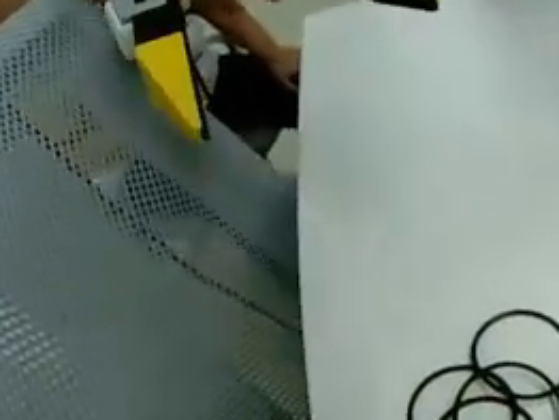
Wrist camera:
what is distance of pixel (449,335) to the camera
180 mm
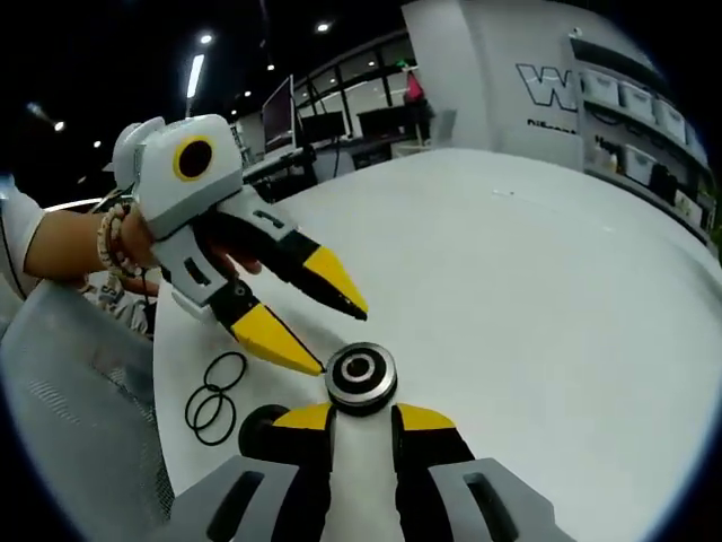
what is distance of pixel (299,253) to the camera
135 mm
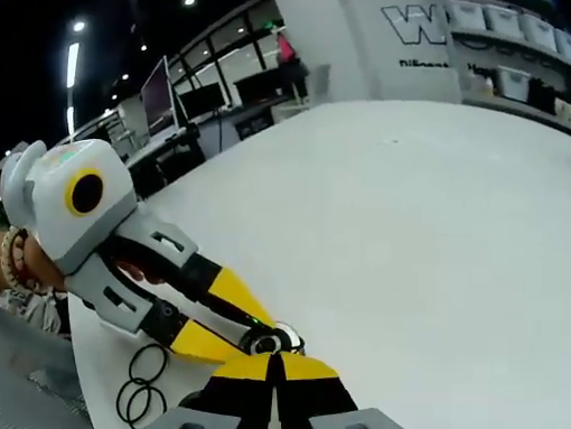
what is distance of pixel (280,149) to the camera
526 mm
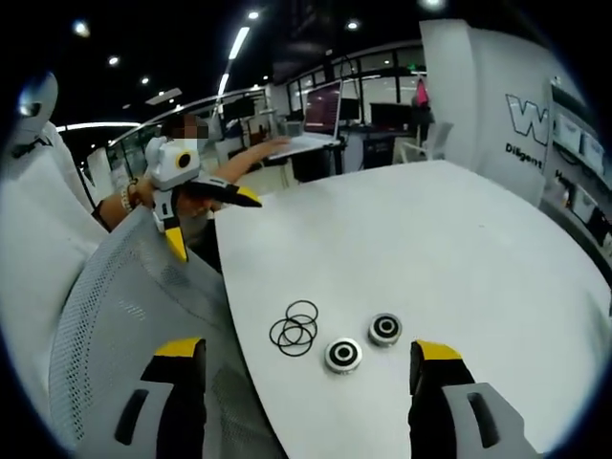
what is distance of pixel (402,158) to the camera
1855 mm
